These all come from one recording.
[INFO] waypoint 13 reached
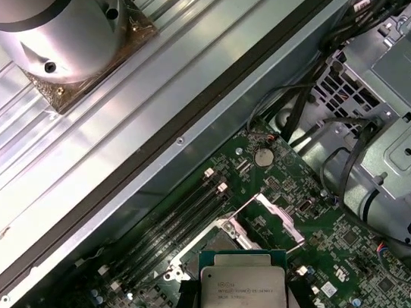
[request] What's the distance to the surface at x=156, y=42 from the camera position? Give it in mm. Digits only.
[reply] 380
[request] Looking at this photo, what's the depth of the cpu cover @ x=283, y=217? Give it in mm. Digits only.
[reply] 261
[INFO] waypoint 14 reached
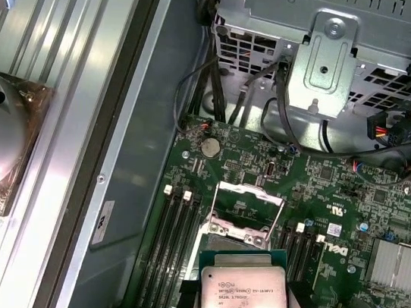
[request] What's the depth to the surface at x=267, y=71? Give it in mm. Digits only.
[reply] 301
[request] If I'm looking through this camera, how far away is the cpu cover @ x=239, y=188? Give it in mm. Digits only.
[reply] 303
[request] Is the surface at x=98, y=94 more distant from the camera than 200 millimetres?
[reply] Yes
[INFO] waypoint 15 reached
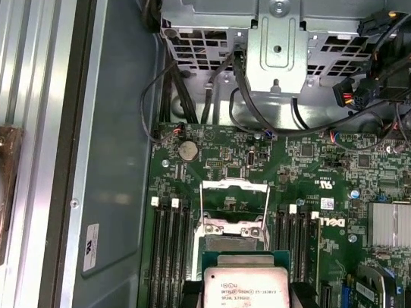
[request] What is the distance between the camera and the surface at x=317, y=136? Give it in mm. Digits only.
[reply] 308
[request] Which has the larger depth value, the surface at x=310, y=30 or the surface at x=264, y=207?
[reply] surface at x=264, y=207
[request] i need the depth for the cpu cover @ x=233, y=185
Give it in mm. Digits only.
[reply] 308
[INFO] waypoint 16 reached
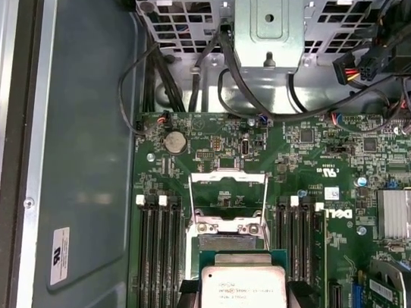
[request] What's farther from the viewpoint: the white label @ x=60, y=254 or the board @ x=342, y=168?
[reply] board
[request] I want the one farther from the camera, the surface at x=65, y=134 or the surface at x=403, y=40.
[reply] surface at x=403, y=40
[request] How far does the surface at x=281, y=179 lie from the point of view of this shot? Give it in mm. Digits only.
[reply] 274
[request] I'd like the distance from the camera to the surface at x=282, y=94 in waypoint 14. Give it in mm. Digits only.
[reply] 245
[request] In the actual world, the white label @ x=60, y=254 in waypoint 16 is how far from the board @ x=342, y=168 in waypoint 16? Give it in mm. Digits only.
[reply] 235
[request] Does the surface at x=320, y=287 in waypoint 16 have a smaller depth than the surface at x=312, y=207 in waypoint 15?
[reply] Yes
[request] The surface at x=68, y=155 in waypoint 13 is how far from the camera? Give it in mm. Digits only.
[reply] 370
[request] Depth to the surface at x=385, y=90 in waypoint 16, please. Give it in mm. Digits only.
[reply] 276
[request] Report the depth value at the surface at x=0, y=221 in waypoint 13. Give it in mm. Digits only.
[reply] 366
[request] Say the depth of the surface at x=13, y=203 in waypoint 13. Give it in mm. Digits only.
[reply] 368
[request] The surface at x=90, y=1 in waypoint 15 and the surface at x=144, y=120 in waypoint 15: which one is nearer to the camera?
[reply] surface at x=90, y=1 in waypoint 15
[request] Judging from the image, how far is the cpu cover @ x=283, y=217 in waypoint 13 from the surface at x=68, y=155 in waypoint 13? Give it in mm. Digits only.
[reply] 265
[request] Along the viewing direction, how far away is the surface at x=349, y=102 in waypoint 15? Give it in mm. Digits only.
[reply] 277
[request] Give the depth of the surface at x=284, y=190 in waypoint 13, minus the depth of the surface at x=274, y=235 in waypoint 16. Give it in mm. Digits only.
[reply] 50
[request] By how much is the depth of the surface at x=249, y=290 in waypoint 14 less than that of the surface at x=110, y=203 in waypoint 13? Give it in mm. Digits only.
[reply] 39
